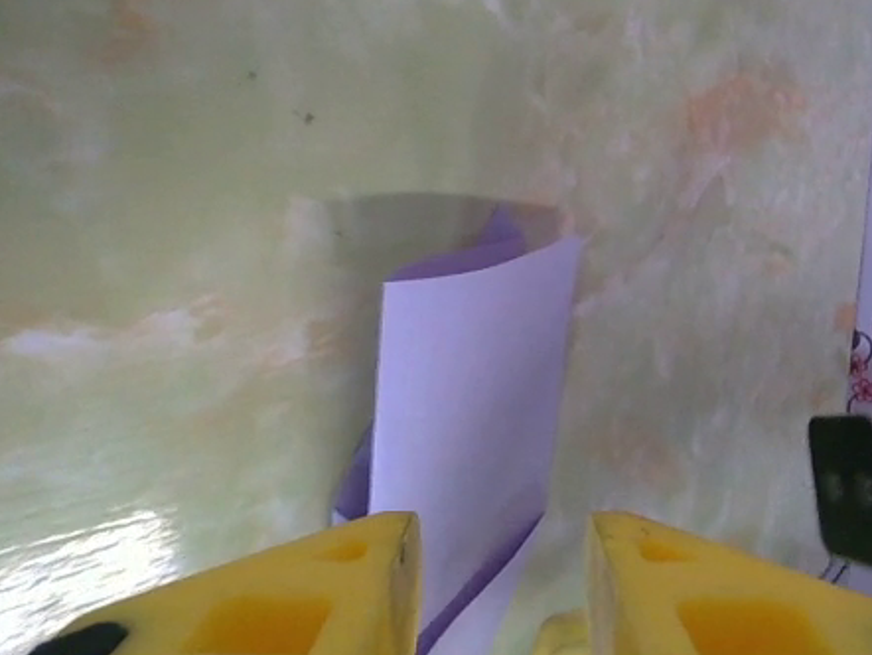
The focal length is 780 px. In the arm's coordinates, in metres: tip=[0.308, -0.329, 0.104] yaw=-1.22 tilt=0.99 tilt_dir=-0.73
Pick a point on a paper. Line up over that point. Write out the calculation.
Paper: at (456, 450)
Spot straight below the gripper: (133, 380)
Offset right in the image ≈ 0.079 m
Offset up in the image ≈ -0.033 m
Image right, in the arm's axes = (cos(yaw), sin(yaw)) = (cos(-1.22), sin(-1.22)) = (0.344, -0.939)
Image up, in the arm's axes = (-sin(yaw), cos(yaw)) = (0.939, 0.344)
Move = offset right × image right + offset up × image up = 0.079 × (0.344, -0.939) + (-0.033) × (0.939, 0.344) = (-0.004, -0.086) m
Target = tip + move = (0.308, -0.329) + (-0.004, -0.086) = (0.304, -0.415) m
Length of the move = √((-0.004)² + (-0.086)²) = 0.086 m
Already lined up (within 0.02 m)? 0.086 ≥ 0.02, so no
